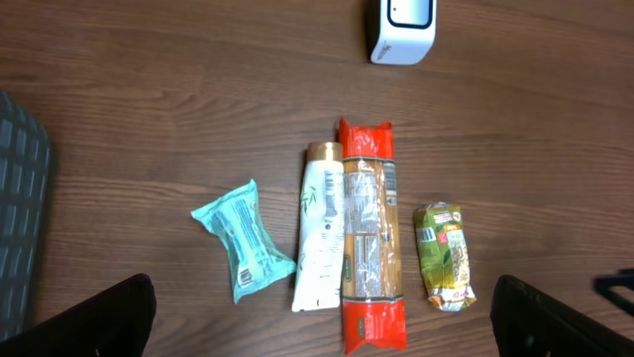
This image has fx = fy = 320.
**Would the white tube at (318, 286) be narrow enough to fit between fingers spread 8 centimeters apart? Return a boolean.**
True

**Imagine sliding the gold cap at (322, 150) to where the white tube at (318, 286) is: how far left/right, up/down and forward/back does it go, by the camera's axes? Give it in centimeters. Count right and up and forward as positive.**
[-0.5, -16.8, -2.2]

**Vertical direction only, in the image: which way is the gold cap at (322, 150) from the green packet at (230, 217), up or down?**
up

